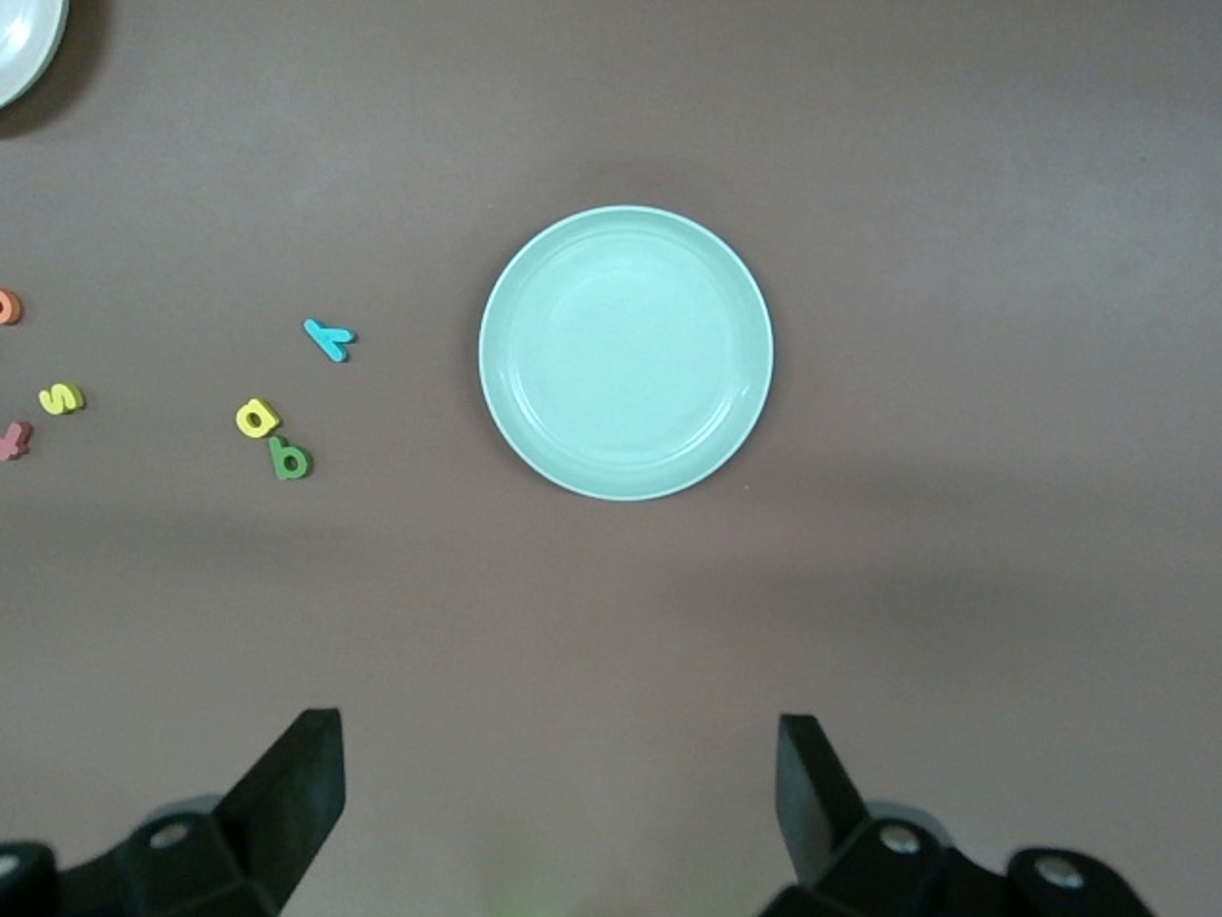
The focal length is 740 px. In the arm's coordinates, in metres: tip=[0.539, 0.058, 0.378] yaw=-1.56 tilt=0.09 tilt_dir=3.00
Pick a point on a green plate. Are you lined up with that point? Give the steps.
Green plate: at (625, 335)
Going straight down, the gripper lands at: (602, 437)
Offset right in the picture ≈ 0.017 m
Offset up in the picture ≈ 0.073 m
Picture right, in the arm's axes = (cos(yaw), sin(yaw)) = (cos(-1.56), sin(-1.56)) = (0.011, -1.000)
Picture up, in the arm's axes = (-sin(yaw), cos(yaw)) = (1.000, 0.011)
Move = offset right × picture right + offset up × picture up = 0.017 × (0.011, -1.000) + 0.073 × (1.000, 0.011) = (0.073, -0.016) m
New position = tip + move = (0.539, 0.058) + (0.073, -0.016) = (0.612, 0.042) m
Length of the move = √(0.073² + (-0.016)²) = 0.075 m
Lined up (within 0.02 m)? 0.075 ≥ 0.02, so no
